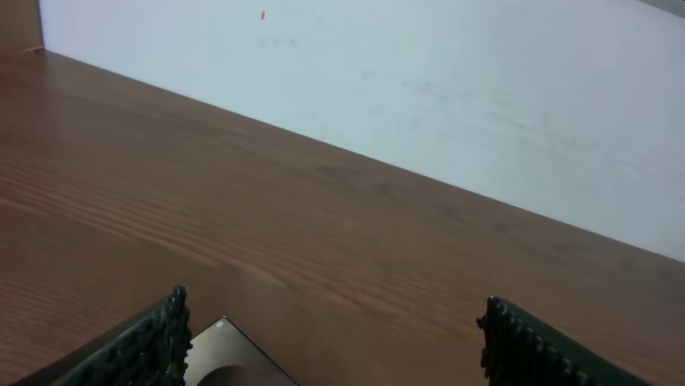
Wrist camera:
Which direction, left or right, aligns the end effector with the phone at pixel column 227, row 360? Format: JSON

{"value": "left"}

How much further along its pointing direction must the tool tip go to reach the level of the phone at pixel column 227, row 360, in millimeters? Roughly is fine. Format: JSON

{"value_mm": 90}

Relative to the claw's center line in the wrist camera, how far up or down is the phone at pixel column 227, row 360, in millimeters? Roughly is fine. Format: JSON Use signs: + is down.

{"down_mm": 133}

